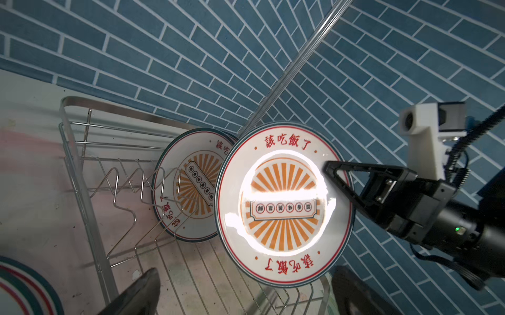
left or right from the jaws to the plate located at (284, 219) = right
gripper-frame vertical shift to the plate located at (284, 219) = down 61 millimeters
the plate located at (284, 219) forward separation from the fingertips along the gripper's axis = 111 millimeters
